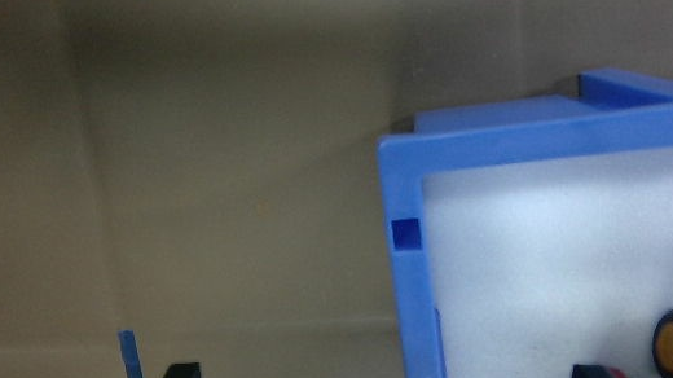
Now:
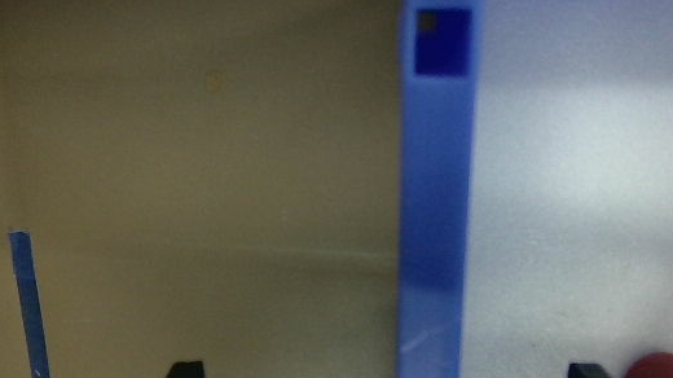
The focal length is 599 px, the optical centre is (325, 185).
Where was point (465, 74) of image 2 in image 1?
[422, 248]
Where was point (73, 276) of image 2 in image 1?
[168, 359]
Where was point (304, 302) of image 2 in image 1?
[345, 359]
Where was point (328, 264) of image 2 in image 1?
[359, 329]
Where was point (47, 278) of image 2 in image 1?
[149, 363]
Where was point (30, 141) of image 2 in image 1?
[130, 264]
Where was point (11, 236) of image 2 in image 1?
[119, 334]
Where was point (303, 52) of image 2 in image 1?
[323, 181]
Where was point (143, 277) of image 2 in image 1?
[221, 354]
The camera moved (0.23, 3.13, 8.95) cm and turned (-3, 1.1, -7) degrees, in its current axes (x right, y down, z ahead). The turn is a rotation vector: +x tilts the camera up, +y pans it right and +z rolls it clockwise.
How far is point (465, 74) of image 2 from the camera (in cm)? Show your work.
Match in image 1: (422, 248)
Lens distortion: small
With the camera's turn undone = (422, 248) rotated by (3, -1.1, 7) degrees = (403, 227)
Disparity in y = 227 - 74 = 153 px
Pixels from centre = 227 - 185 = 42 px
Depth = (focal length × move down - pixels from centre × move ahead) / disparity = (599 × 3.13 - 42 × 8.95) / 153 = (1874.87 - 375.9) / 153 = 1498.97 / 153 = 9.8 cm
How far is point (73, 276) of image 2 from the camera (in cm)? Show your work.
Match in image 1: (168, 359)
Lens distortion: small
With the camera's turn undone = (168, 359) rotated by (3, -1.1, 7) degrees = (140, 306)
Disparity in x = 140 - 73 = 67 px
Pixels from centre = 140 - 325 = -185 px
Depth = (focal length × move right - pixels from centre × move ahead) / disparity = (599 × 0.23 - (-185) × 8.95) / 67 = (137.77 - (-1655.75)) / 67 = 1793.52 / 67 = 26.8 cm
